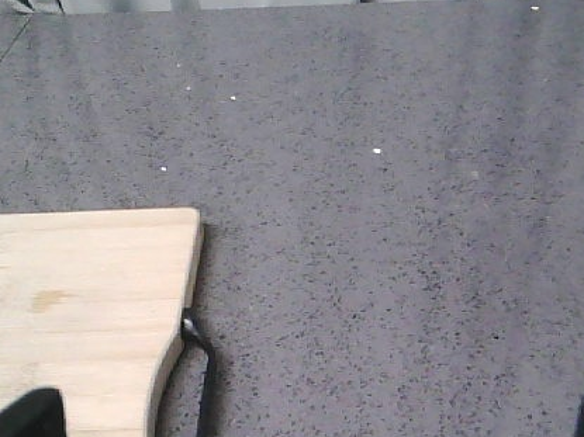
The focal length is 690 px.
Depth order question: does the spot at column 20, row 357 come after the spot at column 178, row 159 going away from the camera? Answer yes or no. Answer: no
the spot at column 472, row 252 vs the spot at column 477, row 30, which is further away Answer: spot at column 477, row 30
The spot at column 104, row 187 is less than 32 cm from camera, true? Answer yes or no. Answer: no
